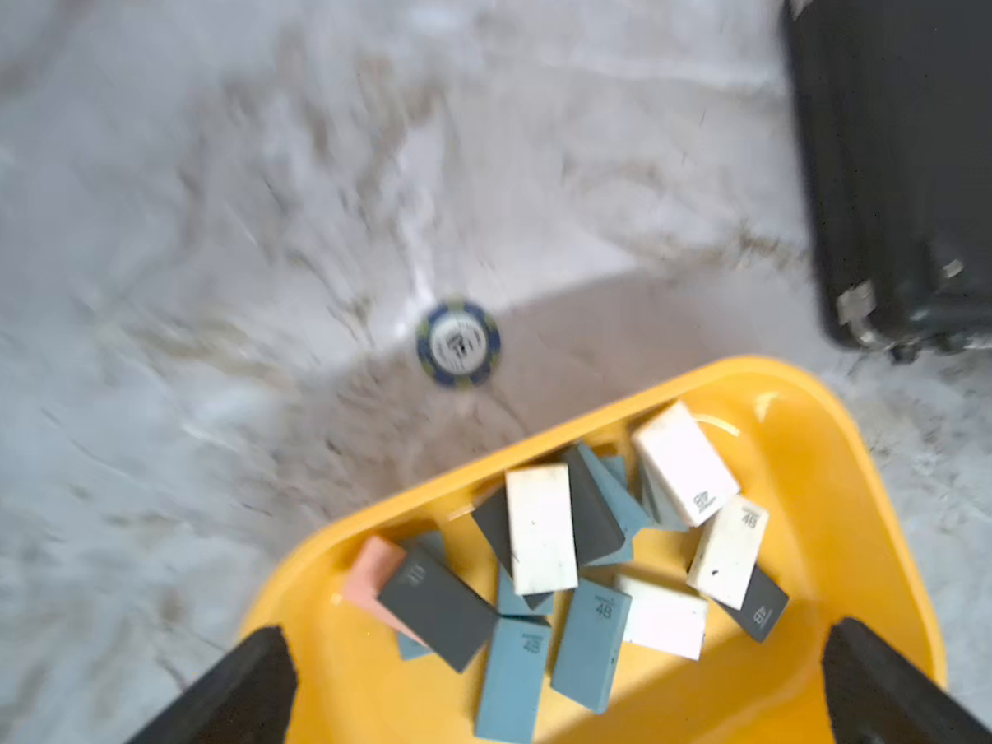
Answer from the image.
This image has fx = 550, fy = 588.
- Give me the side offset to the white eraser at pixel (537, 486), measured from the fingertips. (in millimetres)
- left 9 mm
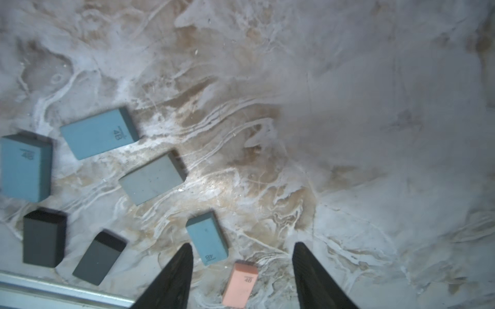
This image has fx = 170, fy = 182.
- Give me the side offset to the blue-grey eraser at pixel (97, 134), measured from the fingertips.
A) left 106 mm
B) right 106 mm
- A) left 106 mm
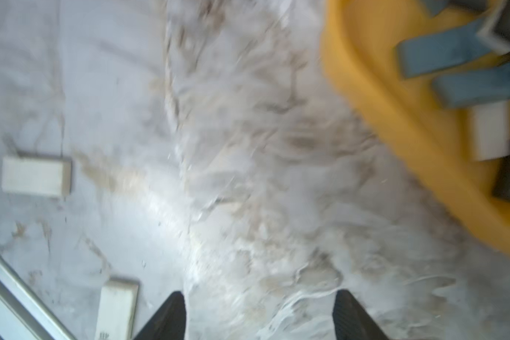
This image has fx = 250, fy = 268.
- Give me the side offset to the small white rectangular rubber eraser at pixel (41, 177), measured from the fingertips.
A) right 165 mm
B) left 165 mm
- B) left 165 mm
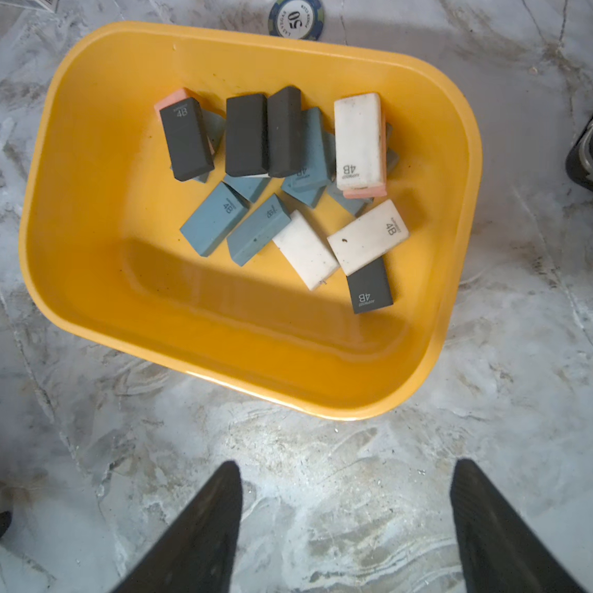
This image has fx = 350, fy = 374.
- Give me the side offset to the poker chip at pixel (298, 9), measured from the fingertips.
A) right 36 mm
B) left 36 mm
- B) left 36 mm
